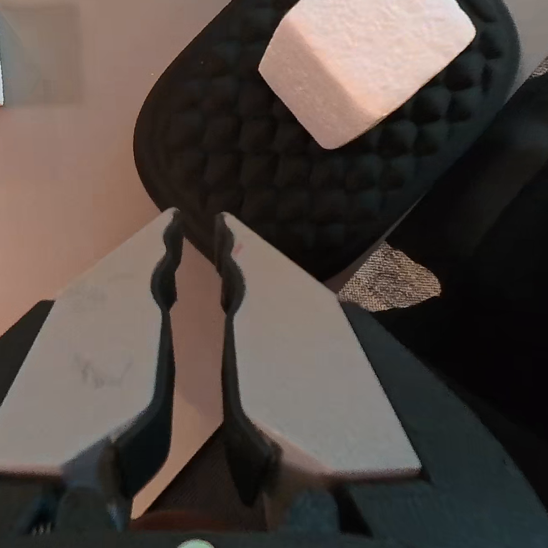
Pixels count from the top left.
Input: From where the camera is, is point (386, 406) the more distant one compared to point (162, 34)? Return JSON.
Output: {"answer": false}
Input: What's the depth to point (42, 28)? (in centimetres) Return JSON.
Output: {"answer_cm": 19.5}
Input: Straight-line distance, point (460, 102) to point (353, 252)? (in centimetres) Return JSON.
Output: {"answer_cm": 8.4}
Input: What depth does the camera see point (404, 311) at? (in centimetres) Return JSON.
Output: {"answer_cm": 25.2}
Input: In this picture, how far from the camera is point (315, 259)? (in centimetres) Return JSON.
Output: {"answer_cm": 21.3}
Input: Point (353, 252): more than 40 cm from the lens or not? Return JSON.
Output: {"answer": false}
